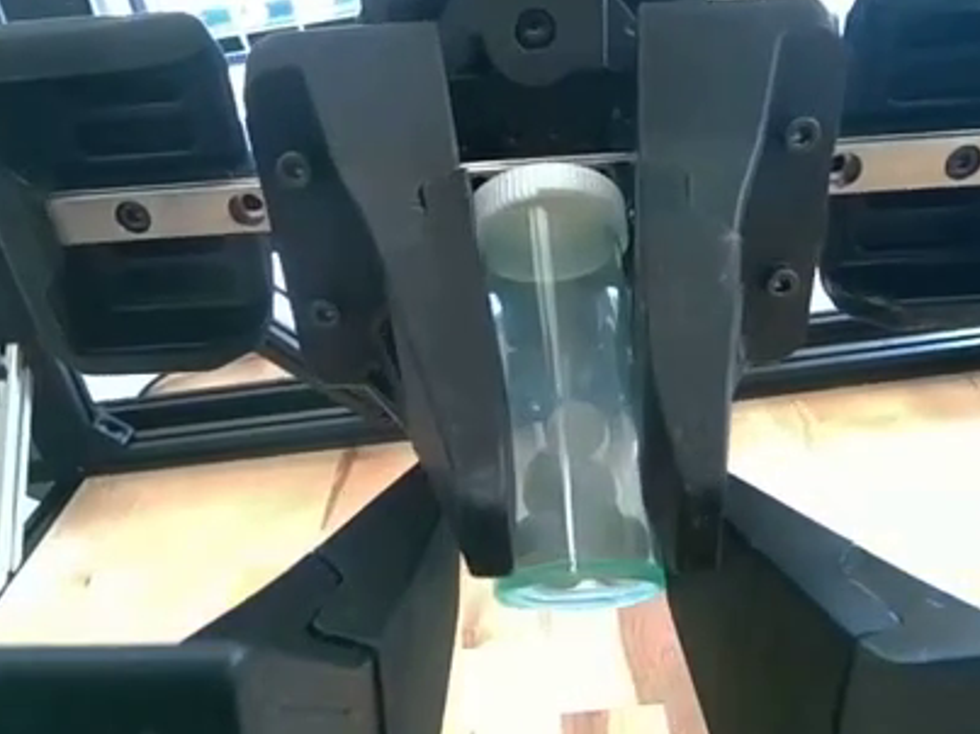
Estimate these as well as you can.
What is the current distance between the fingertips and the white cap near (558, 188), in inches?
1.6 inches
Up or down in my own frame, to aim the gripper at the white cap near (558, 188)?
up
